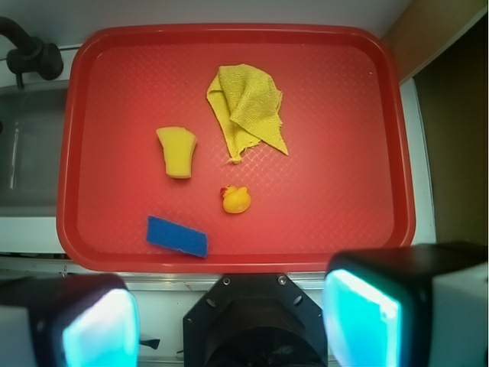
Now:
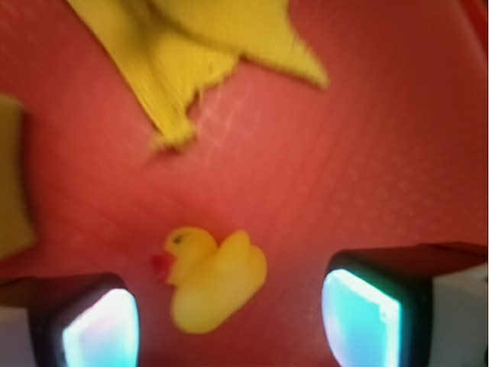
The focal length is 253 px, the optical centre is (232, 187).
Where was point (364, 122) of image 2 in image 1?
[300, 170]
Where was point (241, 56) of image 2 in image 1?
[261, 140]
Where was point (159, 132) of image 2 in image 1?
[231, 157]
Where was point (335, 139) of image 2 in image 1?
[287, 173]
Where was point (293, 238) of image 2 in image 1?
[263, 201]
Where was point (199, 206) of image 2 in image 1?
[236, 181]
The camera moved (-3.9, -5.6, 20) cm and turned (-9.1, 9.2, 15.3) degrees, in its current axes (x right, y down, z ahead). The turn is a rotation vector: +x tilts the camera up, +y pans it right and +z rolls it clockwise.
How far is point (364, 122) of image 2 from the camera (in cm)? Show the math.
In image 1: (300, 170)
Lens distortion: small
With the camera's turn undone = (300, 170) rotated by (9.1, -9.2, -15.3) degrees = (247, 118)
Parallax in x = 247 - 364 = -117 px
Pixels from centre = 247 - 232 = 15 px
Depth = (focal length * move right - pixels from centre * move ahead) / parallax = (253 * (-3.9) - 15 * 20) / (-117) = (-986.7 - 300) / (-117) = -1286.7 / (-117) = 11.0 cm
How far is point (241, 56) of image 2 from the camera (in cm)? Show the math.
In image 1: (261, 140)
Lens distortion: small
With the camera's turn undone = (261, 140) rotated by (9.1, -9.2, -15.3) degrees = (201, 96)
Parallax in x = 201 - 241 = -40 px
Pixels from centre = 201 - 232 = -31 px
Depth = (focal length * move right - pixels from centre * move ahead) / parallax = (253 * (-3.9) - (-31) * 20) / (-40) = (-986.7 - (-620)) / (-40) = -366.7 / (-40) = 9.2 cm
